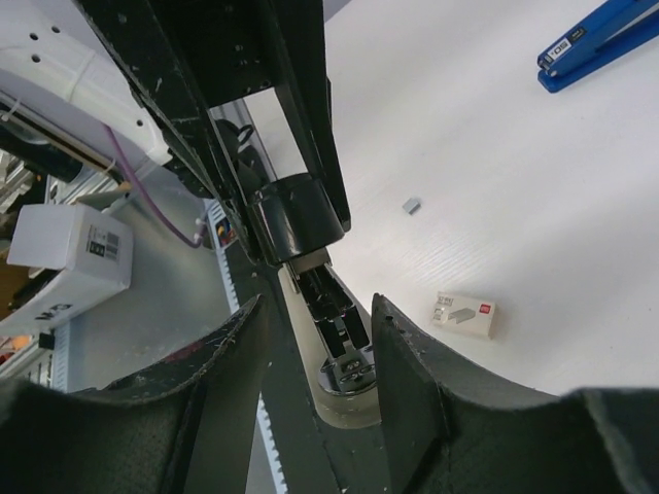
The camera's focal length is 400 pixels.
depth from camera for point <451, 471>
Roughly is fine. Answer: About 62 millimetres.
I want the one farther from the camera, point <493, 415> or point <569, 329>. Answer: Point <569, 329>.
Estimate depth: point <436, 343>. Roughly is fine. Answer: About 99 millimetres.
